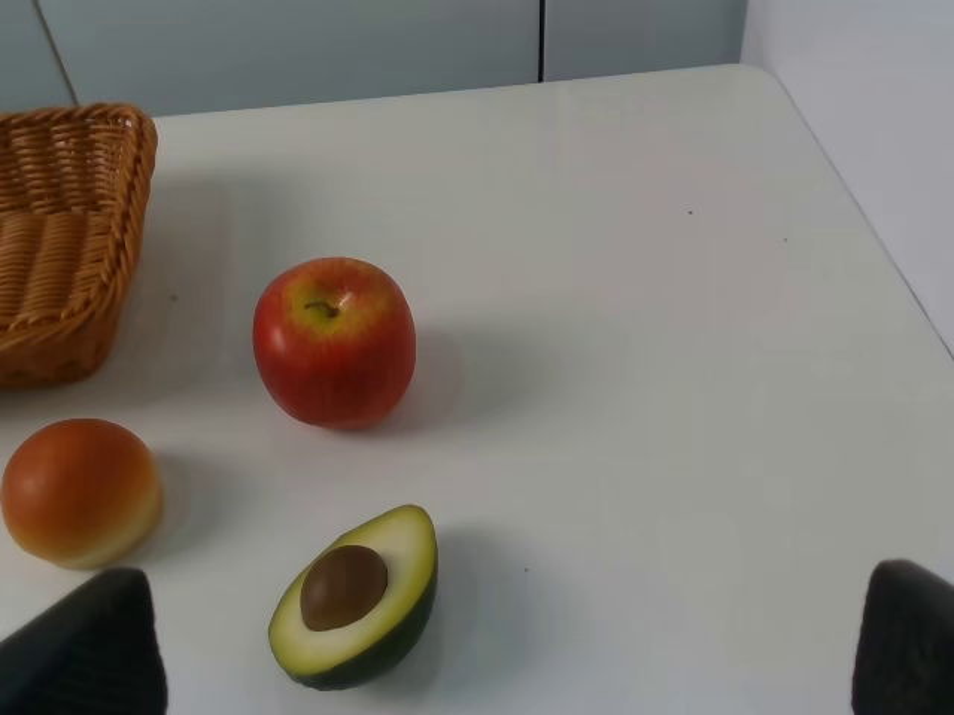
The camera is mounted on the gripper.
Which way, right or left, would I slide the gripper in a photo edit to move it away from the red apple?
Right
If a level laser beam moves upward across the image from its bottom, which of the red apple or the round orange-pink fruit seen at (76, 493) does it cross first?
The round orange-pink fruit
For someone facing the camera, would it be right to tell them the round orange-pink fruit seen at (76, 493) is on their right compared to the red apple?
Yes
